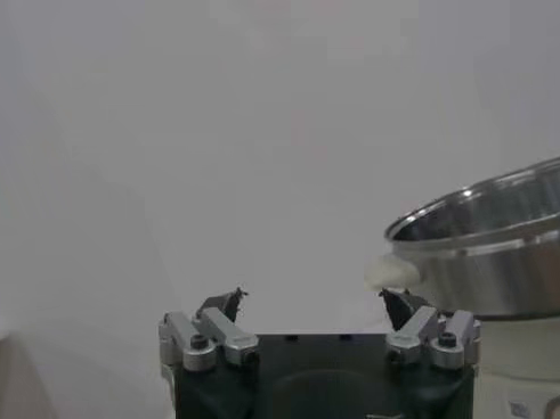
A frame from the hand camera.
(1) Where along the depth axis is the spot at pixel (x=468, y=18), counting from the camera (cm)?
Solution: 71.0 centimetres.
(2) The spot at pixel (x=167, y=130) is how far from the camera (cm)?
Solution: 68.2 centimetres.
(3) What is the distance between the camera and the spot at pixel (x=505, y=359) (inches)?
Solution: 11.5 inches.
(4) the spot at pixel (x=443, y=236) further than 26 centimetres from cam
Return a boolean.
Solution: True
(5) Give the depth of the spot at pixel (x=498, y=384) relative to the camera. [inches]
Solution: 11.8 inches.
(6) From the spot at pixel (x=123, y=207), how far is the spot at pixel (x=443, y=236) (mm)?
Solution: 538 millimetres.
